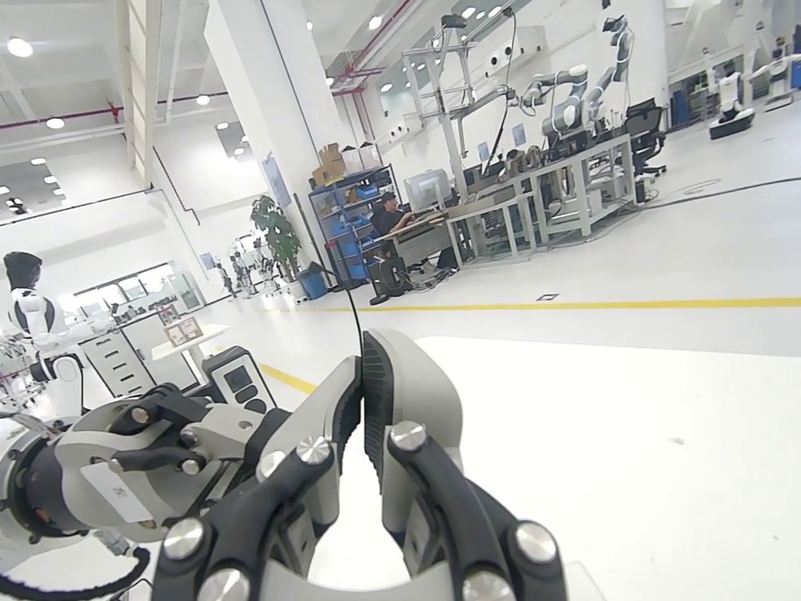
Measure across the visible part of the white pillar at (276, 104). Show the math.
Physical span ≈ 117.5 cm
Endpoints: (239, 119), (326, 85)
Span in pixels = √((326 − 239)² + (119 − 85)²) = 93 px
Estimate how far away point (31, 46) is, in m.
4.520
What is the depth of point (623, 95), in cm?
399.6
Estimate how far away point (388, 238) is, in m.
4.125
